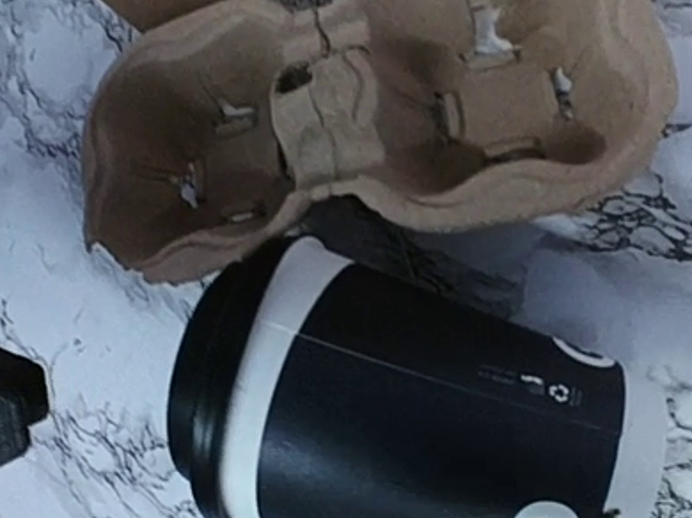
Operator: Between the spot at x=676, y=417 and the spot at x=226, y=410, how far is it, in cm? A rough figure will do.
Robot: Close to 14 cm.
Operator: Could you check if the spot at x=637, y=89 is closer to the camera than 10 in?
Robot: Yep
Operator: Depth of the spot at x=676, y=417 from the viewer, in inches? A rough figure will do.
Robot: I'd estimate 7 in.
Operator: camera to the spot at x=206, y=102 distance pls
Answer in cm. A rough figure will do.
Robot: The camera is 25 cm from the spot at x=206, y=102.
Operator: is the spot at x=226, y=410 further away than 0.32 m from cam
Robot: Nope
